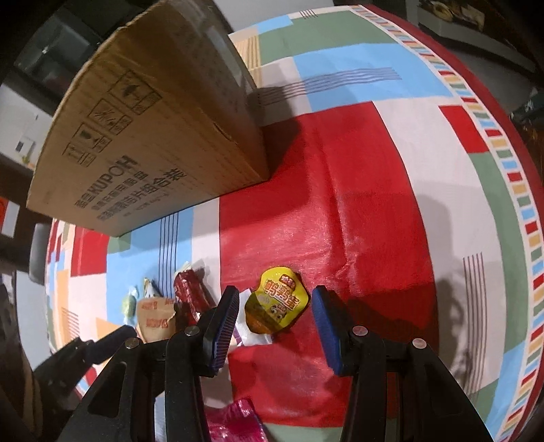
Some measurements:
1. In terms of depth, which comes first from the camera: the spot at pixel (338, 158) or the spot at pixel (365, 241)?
The spot at pixel (365, 241)
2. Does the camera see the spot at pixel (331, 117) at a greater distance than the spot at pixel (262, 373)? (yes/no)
Yes
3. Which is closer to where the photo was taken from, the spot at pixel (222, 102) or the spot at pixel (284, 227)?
The spot at pixel (222, 102)
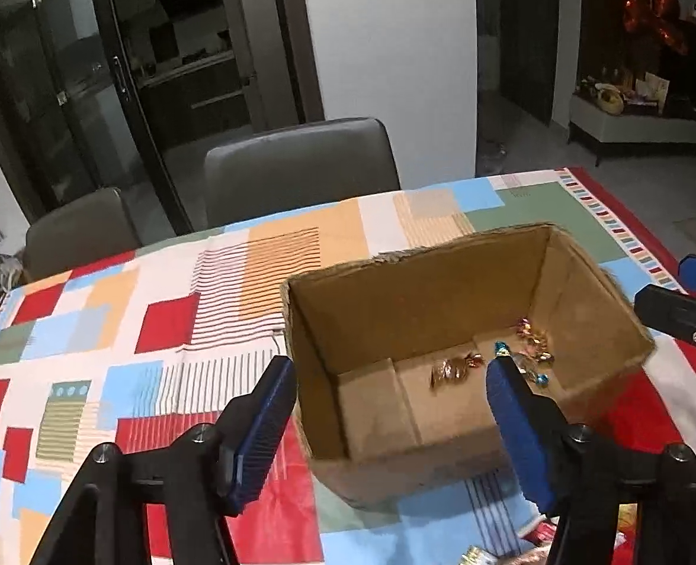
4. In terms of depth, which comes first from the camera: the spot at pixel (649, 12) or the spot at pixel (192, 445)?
The spot at pixel (192, 445)
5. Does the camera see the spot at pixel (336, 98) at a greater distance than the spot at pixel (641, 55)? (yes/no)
No
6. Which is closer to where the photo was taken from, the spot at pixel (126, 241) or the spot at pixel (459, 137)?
The spot at pixel (126, 241)
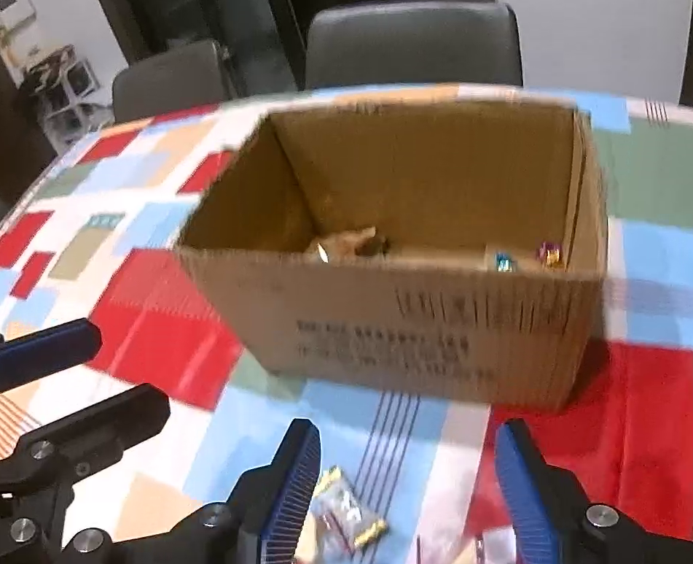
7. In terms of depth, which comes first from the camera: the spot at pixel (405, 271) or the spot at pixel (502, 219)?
The spot at pixel (405, 271)
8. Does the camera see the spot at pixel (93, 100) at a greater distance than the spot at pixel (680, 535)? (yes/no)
Yes
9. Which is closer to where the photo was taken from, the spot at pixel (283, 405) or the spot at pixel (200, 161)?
The spot at pixel (283, 405)
